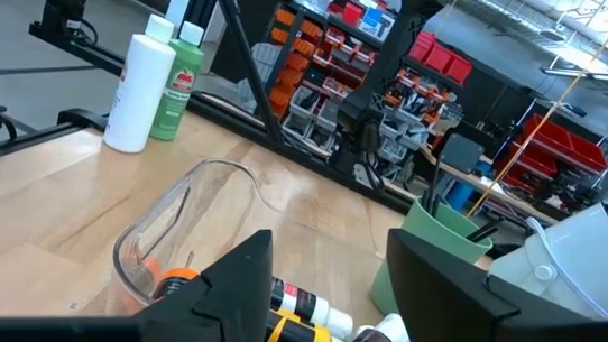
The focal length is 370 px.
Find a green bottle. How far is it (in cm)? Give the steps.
Position in the image: (183, 84)
Edges: (166, 140), (191, 24)
Size in the image = sqrt((191 - 166)**2 + (140 - 24)**2) = 119 px
Real size ~ 16.1 cm
Distance from the camera = focal length * real size / size in the image = 370 * 16.1 / 119 = 50.1 cm
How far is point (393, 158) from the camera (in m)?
2.115
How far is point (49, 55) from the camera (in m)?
2.842
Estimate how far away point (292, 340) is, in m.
0.255
